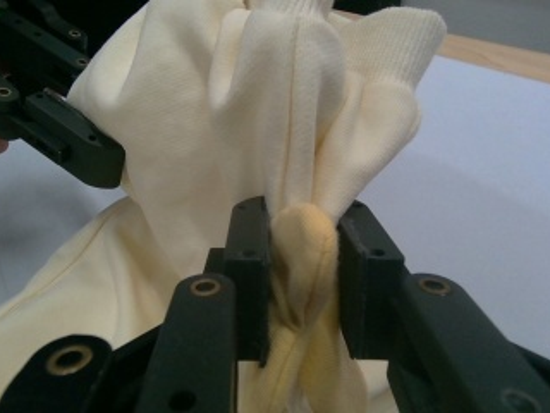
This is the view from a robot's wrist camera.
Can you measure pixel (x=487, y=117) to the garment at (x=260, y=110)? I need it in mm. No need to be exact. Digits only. 248
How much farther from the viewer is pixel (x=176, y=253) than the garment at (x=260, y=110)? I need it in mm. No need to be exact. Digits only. 41
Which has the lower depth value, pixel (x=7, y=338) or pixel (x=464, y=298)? pixel (x=464, y=298)
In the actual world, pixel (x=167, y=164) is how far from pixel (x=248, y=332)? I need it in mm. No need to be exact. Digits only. 58
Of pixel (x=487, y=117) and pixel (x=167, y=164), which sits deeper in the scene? pixel (x=487, y=117)
